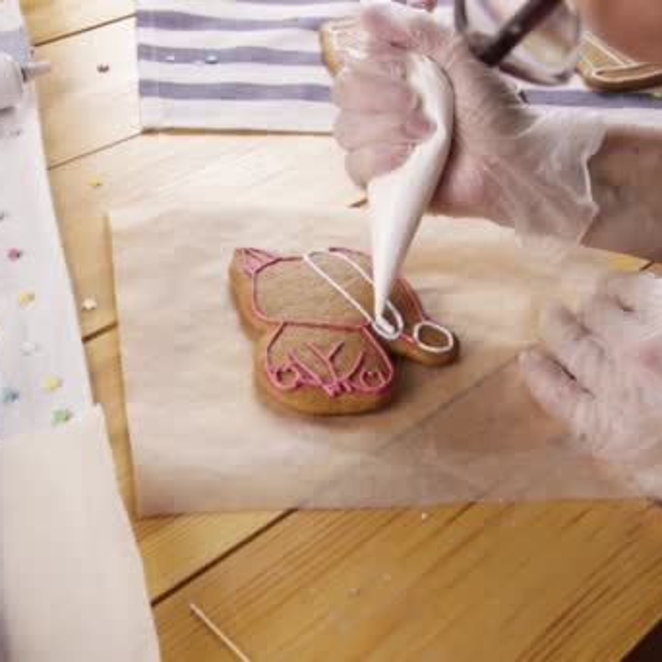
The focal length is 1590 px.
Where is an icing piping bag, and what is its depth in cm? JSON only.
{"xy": [409, 186], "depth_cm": 67.9}
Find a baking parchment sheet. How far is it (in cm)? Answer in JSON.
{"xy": [337, 453], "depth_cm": 66.2}
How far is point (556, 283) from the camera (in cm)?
73.7
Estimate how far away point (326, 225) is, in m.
0.768
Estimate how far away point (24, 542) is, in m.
0.632
